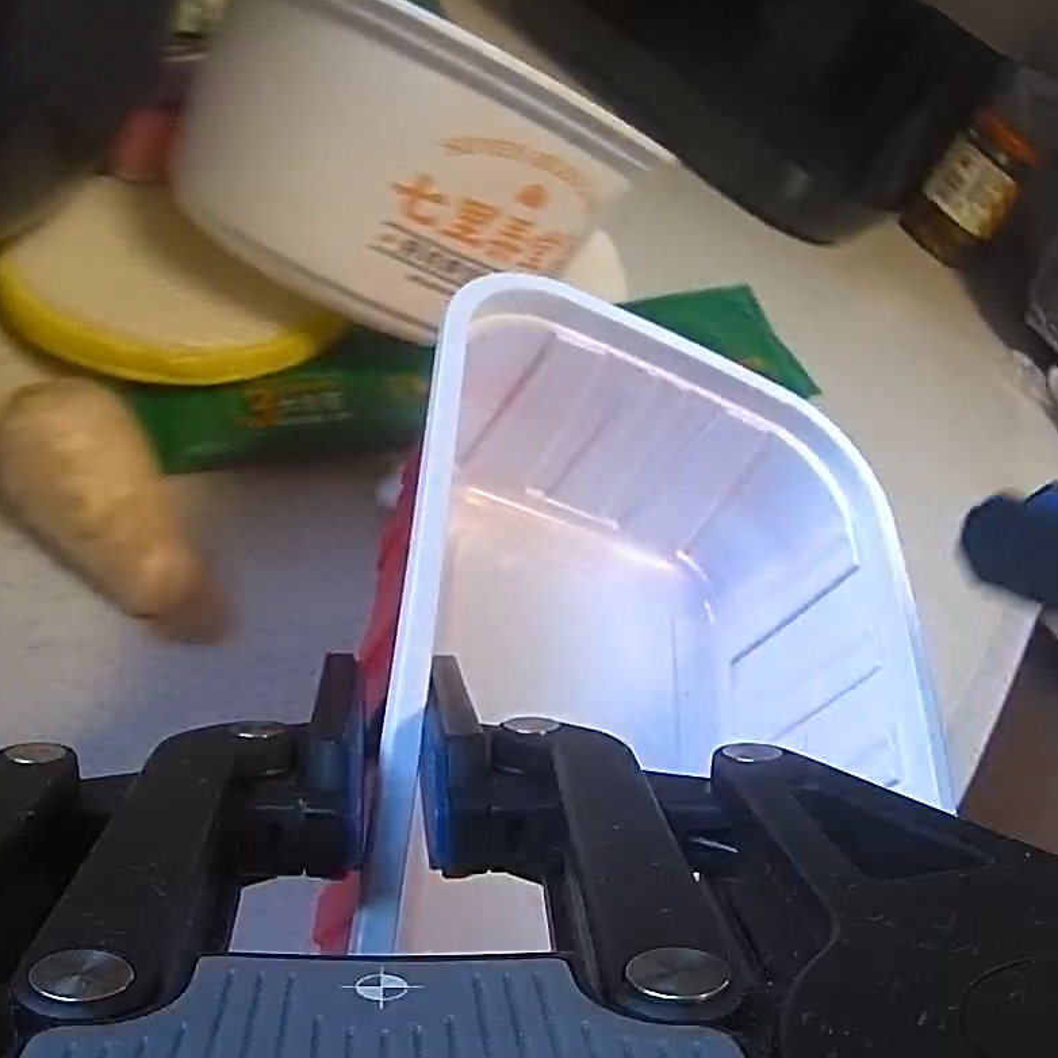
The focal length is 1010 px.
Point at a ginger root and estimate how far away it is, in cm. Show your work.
Pixel: (92, 490)
Edge pixels: (32, 385), (137, 616)
Apparent size = sqrt((137 - 32)^2 + (616 - 385)^2) = 254 px
Actual size ≈ 5.7 cm
Depth = focal length * actual size / apparent size = 1010 * 5.7 / 254 = 22.7 cm
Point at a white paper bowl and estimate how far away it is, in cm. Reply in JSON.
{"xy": [376, 179], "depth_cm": 23.4}
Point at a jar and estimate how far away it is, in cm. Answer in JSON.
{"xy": [972, 179], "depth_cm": 65.3}
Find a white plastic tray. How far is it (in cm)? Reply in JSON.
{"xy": [647, 571], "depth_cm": 23.5}
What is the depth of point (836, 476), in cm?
20.8
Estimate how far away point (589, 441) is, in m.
0.221
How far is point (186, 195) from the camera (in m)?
0.264
